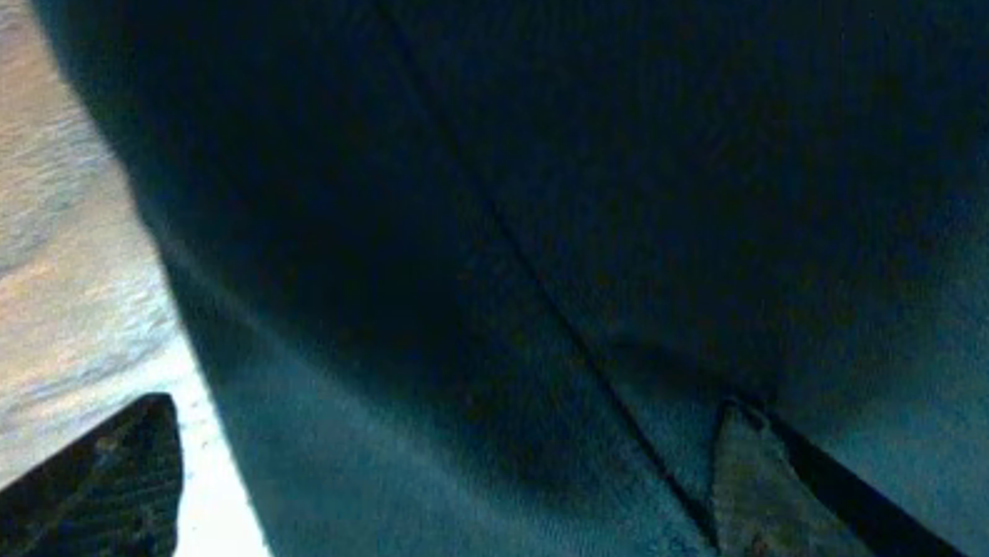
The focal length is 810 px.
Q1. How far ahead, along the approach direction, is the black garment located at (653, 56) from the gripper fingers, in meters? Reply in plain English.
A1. The axial distance from the jaws to the black garment located at (653, 56) is 0.022 m.

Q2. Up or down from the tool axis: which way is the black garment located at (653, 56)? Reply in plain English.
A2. In the gripper's own frame, the vertical direction toward the black garment located at (653, 56) is up.

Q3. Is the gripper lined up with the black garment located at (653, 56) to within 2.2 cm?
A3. no

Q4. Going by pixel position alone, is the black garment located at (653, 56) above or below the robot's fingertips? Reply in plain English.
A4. The black garment located at (653, 56) appears above the robot's fingertips in the photo.

